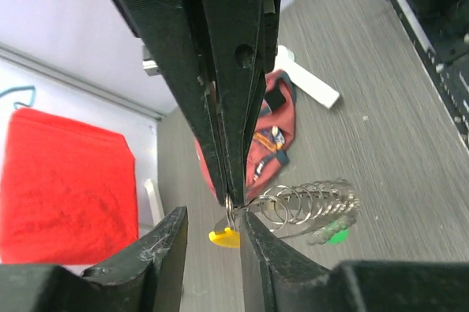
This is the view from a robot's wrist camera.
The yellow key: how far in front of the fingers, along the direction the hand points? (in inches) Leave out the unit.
0.5
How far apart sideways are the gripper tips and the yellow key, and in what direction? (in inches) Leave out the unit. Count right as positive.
0.4
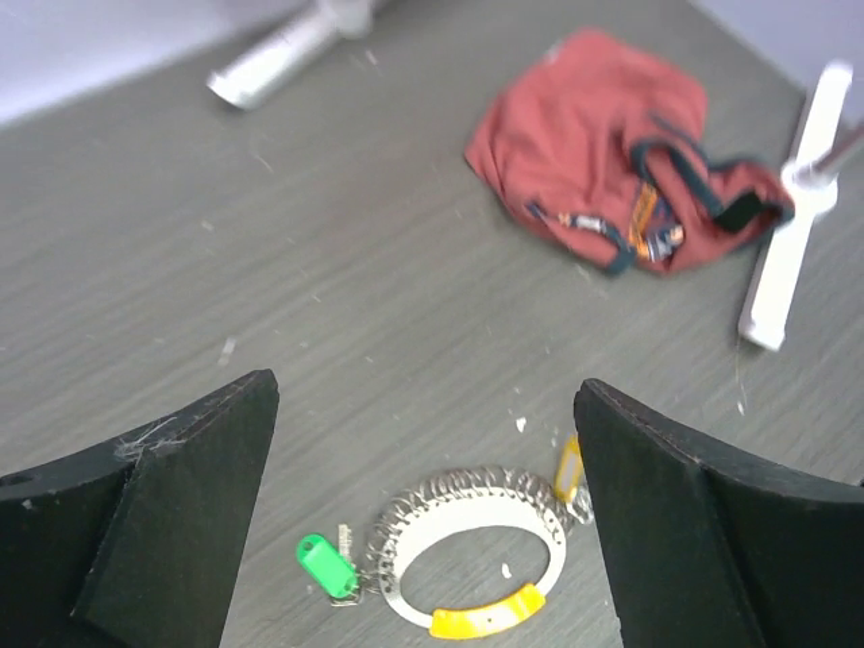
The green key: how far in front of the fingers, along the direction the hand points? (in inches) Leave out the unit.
0.9
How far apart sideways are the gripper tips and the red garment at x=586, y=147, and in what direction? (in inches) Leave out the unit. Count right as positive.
5.7
